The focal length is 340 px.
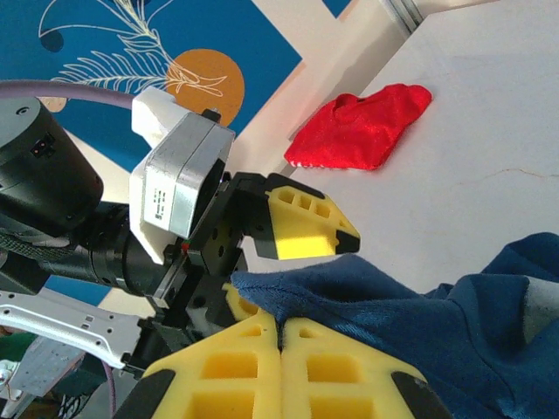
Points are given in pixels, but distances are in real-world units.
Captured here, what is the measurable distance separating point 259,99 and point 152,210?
61.2cm

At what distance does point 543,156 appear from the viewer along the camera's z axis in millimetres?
359

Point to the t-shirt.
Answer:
(410, 315)

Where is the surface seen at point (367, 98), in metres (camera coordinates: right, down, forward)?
(0.169, -0.211, 0.648)

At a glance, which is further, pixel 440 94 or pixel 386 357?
pixel 440 94

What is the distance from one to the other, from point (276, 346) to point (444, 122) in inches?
20.21

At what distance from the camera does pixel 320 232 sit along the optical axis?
212 millimetres

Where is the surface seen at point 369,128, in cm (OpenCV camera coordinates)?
(15.2, -13.3, 56.5)

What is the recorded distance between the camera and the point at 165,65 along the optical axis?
64.2 centimetres

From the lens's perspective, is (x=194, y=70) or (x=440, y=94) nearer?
(x=440, y=94)

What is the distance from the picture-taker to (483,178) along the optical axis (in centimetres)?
39.7

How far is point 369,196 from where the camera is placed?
1.712 feet

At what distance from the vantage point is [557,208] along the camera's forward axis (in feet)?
1.053

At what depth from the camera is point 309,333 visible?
80 millimetres

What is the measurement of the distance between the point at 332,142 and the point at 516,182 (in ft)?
1.058

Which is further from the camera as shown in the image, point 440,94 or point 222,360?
point 440,94

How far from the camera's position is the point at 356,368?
68mm

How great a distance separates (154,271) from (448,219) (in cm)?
34.0
